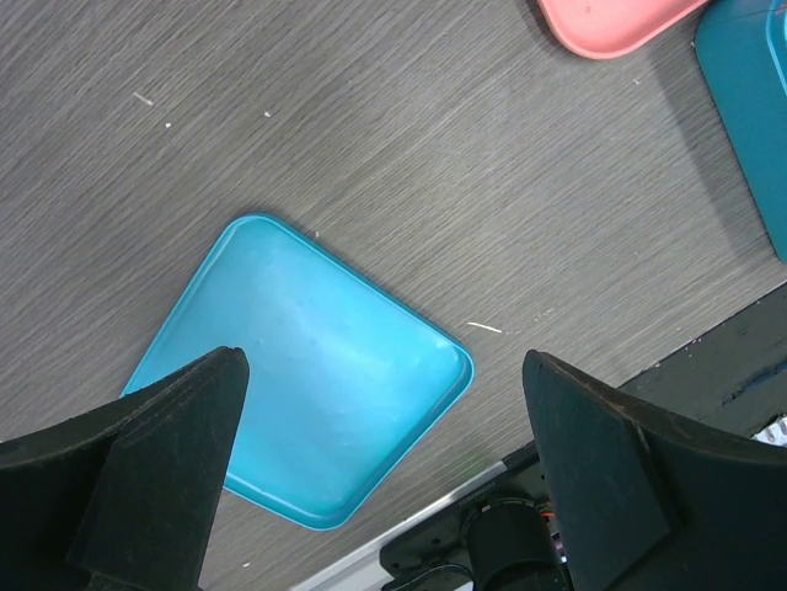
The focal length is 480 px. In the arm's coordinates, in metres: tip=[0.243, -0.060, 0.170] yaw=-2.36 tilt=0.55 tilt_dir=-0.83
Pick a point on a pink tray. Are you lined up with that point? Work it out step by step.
Pink tray: pixel (599, 30)
Spot straight below the gripper: (378, 244)
Error right in the image ≈ 0.119 m
Error up in the image ≈ 0.120 m
Image right, in the arm's axes = (cos(yaw), sin(yaw)) = (cos(-2.36), sin(-2.36)) = (-0.710, -0.704)
Image up, in the arm's axes = (-sin(yaw), cos(yaw)) = (0.704, -0.710)
Move = error right × image right + error up × image up = 0.119 × (-0.710, -0.704) + 0.120 × (0.704, -0.710) = (0.000, -0.169) m
New position = tip + move = (0.243, -0.060) + (0.000, -0.169) = (0.243, -0.229) m
Length of the move = √(0.000² + (-0.169)²) = 0.169 m
Lined up (within 0.02 m)? 0.169 ≥ 0.02, so no
